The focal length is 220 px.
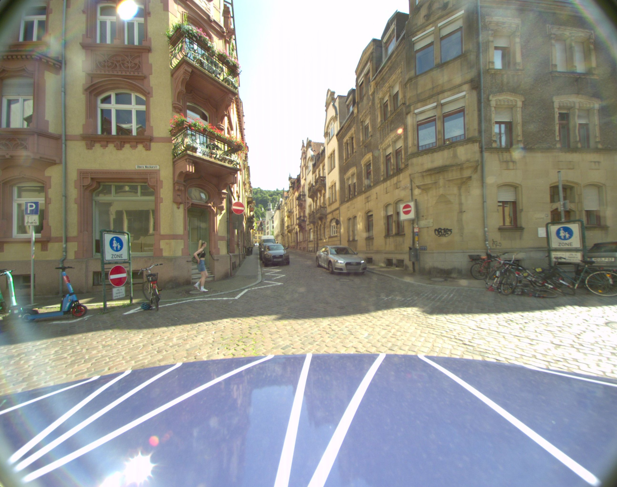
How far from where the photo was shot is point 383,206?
1329 centimetres

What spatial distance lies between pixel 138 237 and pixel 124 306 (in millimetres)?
6324

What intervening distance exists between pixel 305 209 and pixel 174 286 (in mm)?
28130

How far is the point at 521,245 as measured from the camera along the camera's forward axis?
922cm

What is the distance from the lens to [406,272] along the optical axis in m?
11.1

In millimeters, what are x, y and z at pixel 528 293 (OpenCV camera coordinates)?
(6501, 1412, 6432)

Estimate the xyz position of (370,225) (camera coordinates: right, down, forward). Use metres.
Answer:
(4.35, -1.47, 15.62)

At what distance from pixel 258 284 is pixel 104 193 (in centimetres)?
741

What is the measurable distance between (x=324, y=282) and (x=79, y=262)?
9130 millimetres

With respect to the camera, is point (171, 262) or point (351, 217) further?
point (351, 217)

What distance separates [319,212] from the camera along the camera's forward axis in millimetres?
25023

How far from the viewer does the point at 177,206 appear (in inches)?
323

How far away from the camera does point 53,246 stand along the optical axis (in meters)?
7.72

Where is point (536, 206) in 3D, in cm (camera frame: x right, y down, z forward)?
(978, -168, 934)

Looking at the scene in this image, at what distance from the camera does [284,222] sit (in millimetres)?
60595

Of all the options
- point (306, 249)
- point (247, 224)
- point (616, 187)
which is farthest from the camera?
point (306, 249)

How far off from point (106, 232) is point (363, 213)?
1431 centimetres

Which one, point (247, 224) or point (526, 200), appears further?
point (247, 224)

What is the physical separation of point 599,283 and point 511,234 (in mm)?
3734

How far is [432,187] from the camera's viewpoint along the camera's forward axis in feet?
30.8

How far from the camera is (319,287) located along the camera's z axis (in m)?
8.49

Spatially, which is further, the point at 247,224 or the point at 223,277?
the point at 247,224

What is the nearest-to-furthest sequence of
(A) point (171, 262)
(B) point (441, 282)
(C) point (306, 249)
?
(A) point (171, 262)
(B) point (441, 282)
(C) point (306, 249)
